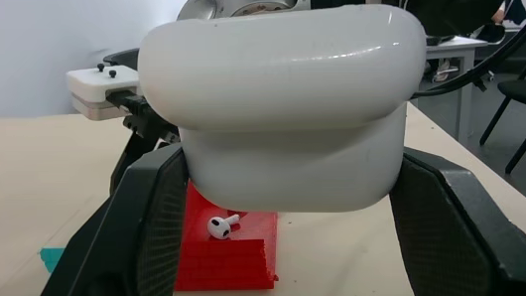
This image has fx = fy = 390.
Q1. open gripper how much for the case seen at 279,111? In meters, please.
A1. The case seen at 279,111 is roughly 0.046 m across.

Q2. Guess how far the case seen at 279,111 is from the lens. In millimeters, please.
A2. From where the picture was taken, the case seen at 279,111 is about 73 mm away.

